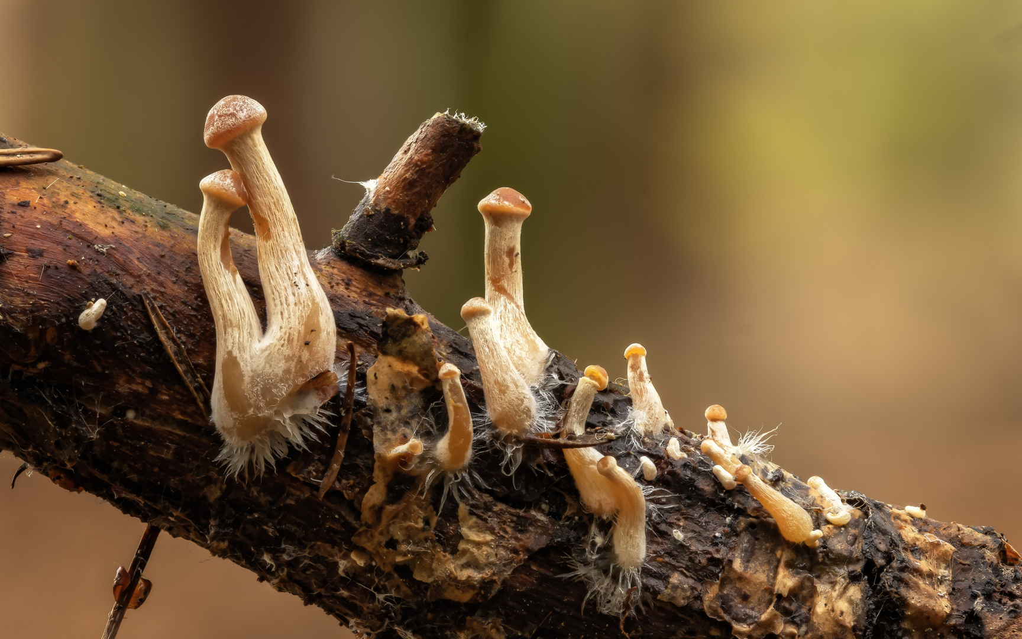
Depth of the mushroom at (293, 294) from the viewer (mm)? 110
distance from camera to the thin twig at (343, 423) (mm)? 109
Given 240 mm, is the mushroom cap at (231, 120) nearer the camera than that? yes
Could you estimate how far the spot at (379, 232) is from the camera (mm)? 134
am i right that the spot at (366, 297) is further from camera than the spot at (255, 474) yes
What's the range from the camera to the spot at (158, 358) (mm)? 105
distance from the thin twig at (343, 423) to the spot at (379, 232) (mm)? 41
